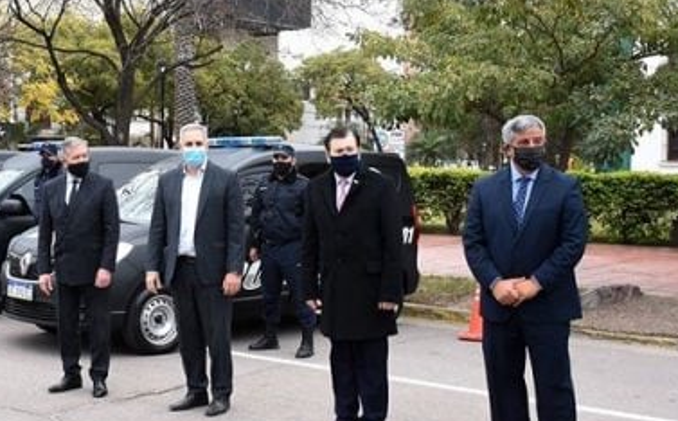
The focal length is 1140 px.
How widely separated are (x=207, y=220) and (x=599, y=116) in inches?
245

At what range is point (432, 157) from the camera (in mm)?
50260

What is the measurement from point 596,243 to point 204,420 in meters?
15.2

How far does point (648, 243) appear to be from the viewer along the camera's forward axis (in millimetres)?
21510

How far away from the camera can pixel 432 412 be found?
7.92m

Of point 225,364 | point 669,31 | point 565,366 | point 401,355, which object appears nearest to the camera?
point 565,366

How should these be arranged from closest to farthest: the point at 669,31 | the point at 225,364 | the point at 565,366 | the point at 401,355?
the point at 565,366, the point at 225,364, the point at 401,355, the point at 669,31

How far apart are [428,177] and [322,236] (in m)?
17.8

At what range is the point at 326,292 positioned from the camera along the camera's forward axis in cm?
672

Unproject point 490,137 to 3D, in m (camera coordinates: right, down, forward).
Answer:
(4.48, -2.18, 34.87)

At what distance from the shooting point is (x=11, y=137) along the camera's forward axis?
35.4 meters

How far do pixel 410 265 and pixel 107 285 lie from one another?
447cm

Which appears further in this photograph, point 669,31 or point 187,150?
point 669,31

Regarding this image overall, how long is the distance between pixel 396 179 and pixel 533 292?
581 centimetres

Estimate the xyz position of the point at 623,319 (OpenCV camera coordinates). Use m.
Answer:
(2.92, 1.13, 12.22)

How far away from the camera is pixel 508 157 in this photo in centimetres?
627

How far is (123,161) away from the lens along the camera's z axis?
487 inches

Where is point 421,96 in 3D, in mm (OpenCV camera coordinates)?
(910, -1270, 12871)

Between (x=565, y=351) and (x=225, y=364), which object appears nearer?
(x=565, y=351)

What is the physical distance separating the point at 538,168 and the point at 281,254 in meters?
4.51

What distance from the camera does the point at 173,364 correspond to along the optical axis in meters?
9.55

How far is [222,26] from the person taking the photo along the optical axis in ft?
65.3

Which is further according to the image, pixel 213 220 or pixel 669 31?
pixel 669 31
